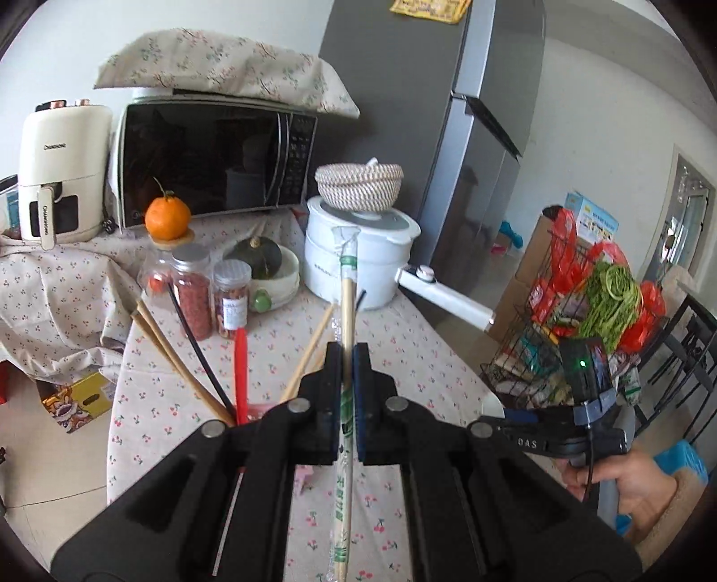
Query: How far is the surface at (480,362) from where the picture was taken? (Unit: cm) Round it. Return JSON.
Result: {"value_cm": 96}
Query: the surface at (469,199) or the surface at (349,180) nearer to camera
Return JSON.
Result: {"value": "surface at (349,180)"}
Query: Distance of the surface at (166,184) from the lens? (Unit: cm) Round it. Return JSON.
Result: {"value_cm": 42}
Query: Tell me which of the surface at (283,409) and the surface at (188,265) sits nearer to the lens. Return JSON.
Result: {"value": "surface at (283,409)"}
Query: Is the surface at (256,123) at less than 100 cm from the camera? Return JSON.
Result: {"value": true}
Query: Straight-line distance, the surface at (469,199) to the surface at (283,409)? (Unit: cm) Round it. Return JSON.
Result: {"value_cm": 78}
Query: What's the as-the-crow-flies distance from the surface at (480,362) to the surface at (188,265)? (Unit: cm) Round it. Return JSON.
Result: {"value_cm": 103}
